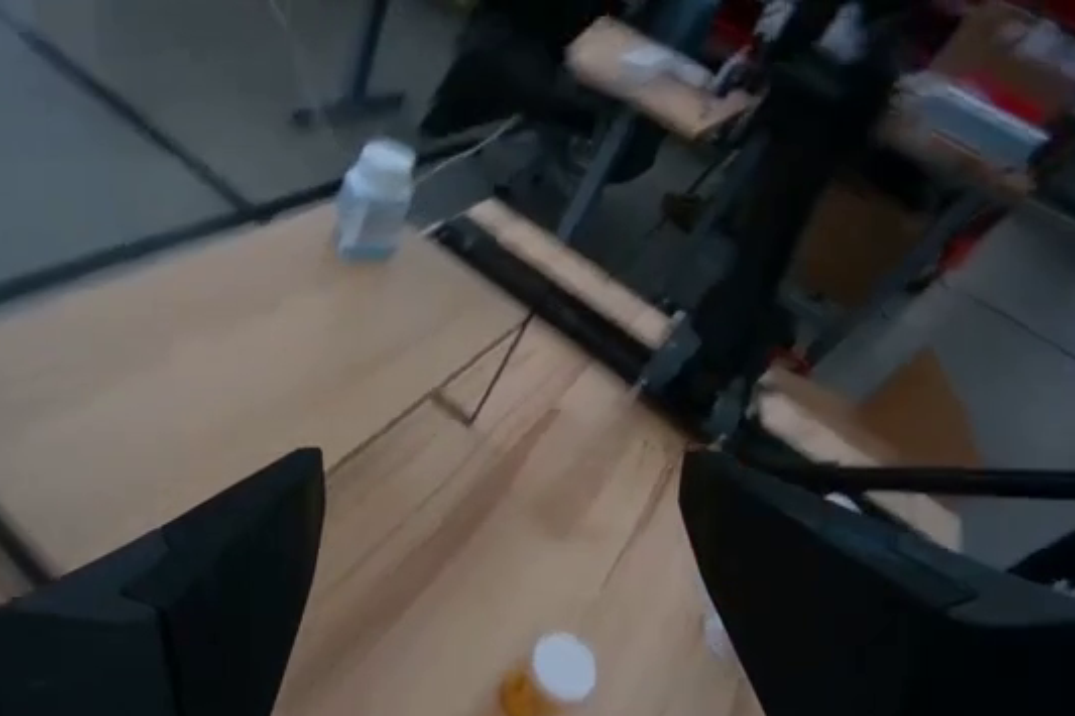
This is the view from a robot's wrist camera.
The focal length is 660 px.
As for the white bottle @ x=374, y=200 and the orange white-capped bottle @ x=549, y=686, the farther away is the white bottle.
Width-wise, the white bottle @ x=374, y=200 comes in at 5.3 cm.
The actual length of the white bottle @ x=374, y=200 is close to 9.5 cm.
